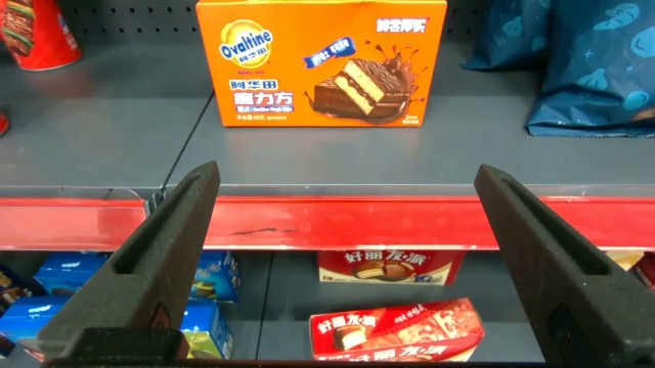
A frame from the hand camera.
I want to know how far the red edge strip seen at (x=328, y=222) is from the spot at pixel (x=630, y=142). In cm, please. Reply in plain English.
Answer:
Around 27 centimeters, point to point.
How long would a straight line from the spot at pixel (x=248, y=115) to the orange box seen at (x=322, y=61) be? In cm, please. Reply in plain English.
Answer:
It's about 8 centimeters.
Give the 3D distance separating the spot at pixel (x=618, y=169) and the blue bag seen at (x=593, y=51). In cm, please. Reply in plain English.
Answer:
About 10 centimeters apart.
